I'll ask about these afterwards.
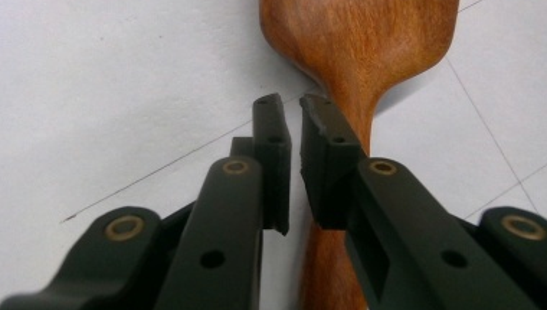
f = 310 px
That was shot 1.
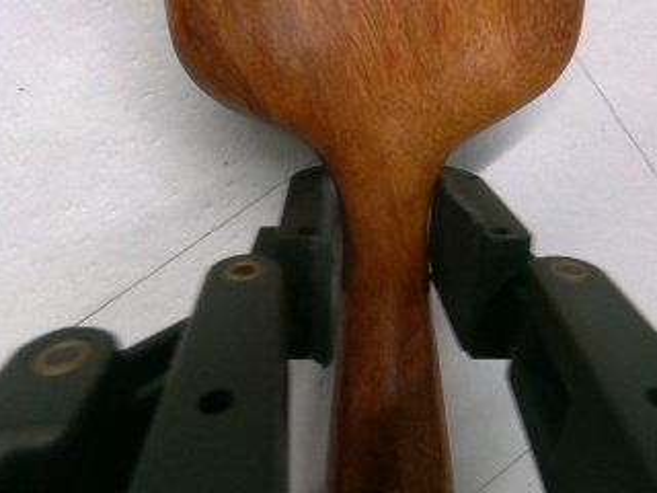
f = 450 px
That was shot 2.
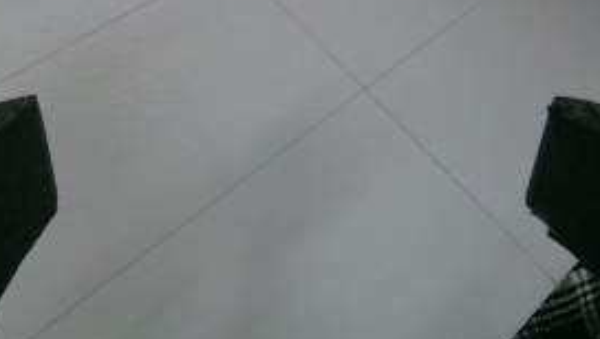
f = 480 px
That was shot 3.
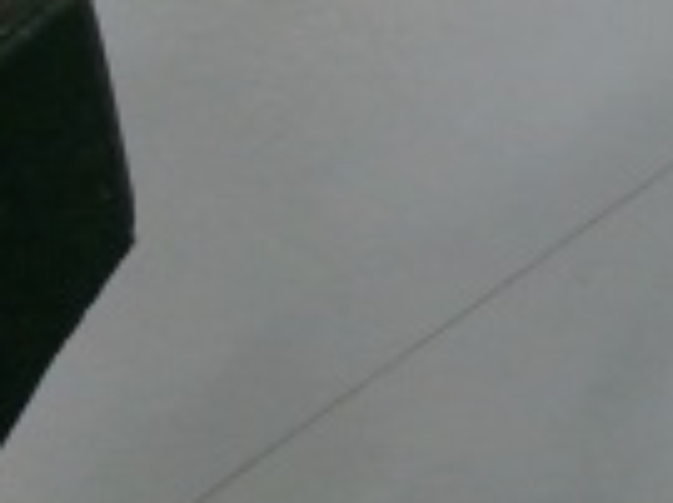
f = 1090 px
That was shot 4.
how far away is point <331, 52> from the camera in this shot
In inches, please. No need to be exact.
about 8 inches
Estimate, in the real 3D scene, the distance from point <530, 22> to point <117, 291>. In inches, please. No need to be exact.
about 3 inches
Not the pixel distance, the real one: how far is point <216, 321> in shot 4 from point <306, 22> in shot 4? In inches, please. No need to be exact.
about 2 inches
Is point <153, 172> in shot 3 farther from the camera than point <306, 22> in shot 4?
nope
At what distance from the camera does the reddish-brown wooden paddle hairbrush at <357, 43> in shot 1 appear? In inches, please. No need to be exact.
about 5 inches
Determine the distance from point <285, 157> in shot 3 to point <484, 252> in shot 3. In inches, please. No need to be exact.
about 3 inches
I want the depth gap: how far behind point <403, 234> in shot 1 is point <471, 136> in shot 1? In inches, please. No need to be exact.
about 4 inches
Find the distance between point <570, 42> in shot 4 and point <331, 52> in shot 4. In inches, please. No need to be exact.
about 2 inches
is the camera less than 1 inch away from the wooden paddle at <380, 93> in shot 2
nope
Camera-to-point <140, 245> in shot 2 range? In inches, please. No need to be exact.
about 4 inches
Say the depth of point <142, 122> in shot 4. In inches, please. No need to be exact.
about 8 inches
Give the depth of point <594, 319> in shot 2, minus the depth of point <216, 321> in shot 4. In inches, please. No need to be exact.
-5 inches
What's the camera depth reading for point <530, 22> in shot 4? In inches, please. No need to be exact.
about 8 inches
